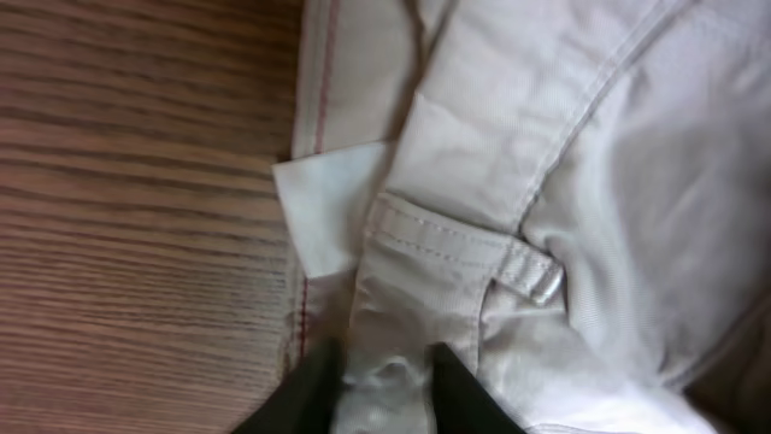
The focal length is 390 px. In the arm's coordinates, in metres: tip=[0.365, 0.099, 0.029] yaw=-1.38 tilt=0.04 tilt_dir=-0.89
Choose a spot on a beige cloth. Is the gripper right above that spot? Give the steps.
Beige cloth: at (566, 253)
Where the gripper would land: (382, 308)
Offset right in the picture: about 0.054 m
Offset up in the picture: about 0.013 m
Picture right, in the arm's axes = (cos(yaw), sin(yaw)) = (cos(-1.38), sin(-1.38)) = (0.190, -0.982)
Picture up, in the arm's axes = (-sin(yaw), cos(yaw)) = (0.982, 0.190)
Move = offset right * picture right + offset up * picture up = 0.054 * (0.190, -0.982) + 0.013 * (0.982, 0.190) = (0.023, -0.051) m
Goal = tip + move = (0.365, 0.099) + (0.023, -0.051) = (0.388, 0.048) m
Length of the move = sqrt(0.023^2 + (-0.051)^2) = 0.056 m
Lined up (within 0.02 m)? 0.056 >= 0.02, so no
